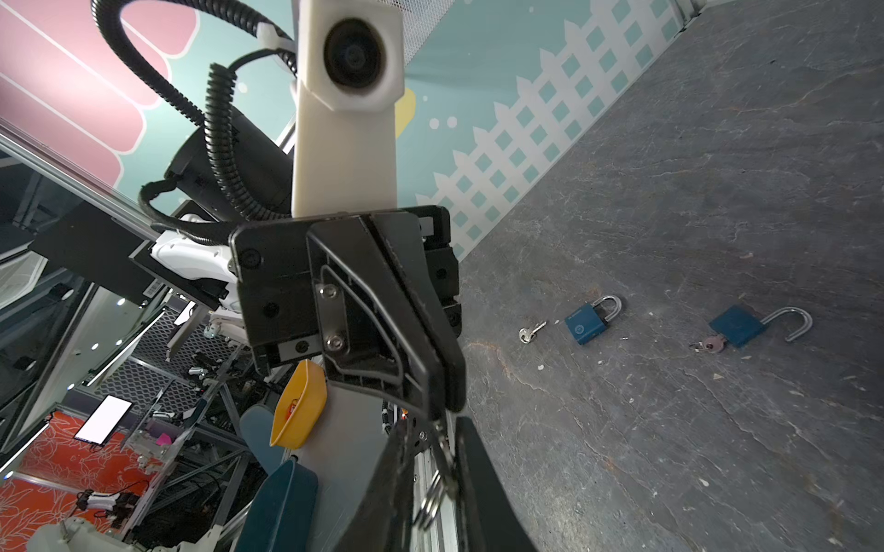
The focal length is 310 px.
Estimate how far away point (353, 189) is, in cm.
13.6
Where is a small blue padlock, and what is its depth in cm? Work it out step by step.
Pixel: (584, 323)
Edge pixels: (571, 333), (620, 300)
Apparent size = sqrt((620 - 571)^2 + (333 - 300)^2) = 59 px
Real size ≈ 6.4 cm
Depth = focal length * real size / apparent size = 310 * 6.4 / 59 = 33.6 cm
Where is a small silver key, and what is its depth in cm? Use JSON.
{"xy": [526, 334], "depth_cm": 42.7}
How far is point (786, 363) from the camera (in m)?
0.226
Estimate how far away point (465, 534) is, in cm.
6.4
